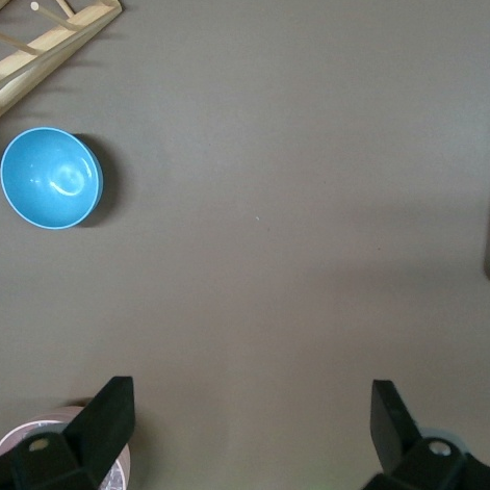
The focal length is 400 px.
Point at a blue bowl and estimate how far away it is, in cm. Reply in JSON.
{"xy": [50, 171], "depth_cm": 56.9}
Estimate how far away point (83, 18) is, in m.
0.52
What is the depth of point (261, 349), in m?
0.63
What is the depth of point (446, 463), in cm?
10.0
